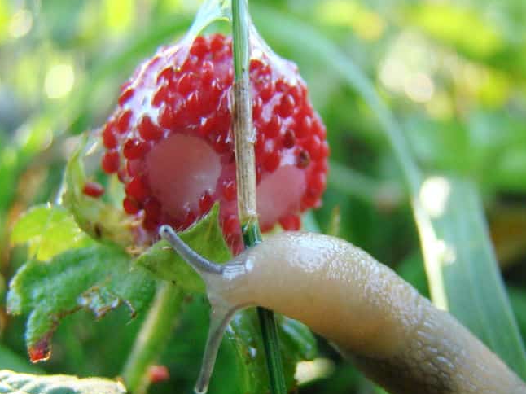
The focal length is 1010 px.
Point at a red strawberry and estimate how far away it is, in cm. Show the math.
Location: (200, 140)
Endpoints: (103, 130), (327, 150)
Apparent size = √((327 - 103)² + (150 - 130)²) = 225 px
True size ≈ 1.3 cm
Distance = focal length · true size / apparent size = 1010 · 1.3 / 225 = 5.8 cm
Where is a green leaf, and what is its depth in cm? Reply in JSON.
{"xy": [75, 290], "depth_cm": 5.8}
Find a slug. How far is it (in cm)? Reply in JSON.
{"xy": [384, 339], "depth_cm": 6.0}
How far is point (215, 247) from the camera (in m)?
0.054
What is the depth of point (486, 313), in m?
0.067
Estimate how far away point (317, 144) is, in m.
0.060
